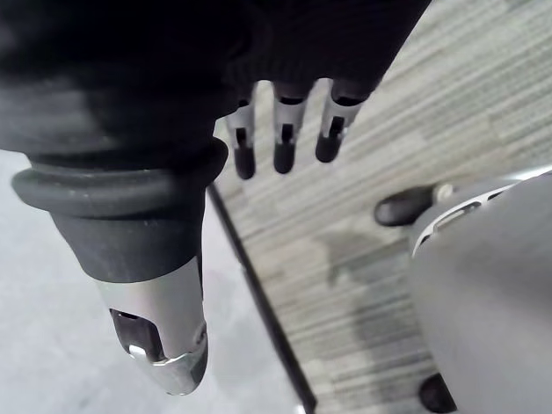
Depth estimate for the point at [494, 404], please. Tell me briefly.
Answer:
Estimated at 4.8 in.
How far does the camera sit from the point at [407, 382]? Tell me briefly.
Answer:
19.6 in, roughly.
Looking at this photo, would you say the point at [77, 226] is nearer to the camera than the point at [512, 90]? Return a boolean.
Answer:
true
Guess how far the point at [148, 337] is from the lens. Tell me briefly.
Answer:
Maybe 2.4 in.
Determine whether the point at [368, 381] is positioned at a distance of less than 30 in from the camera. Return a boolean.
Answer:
true
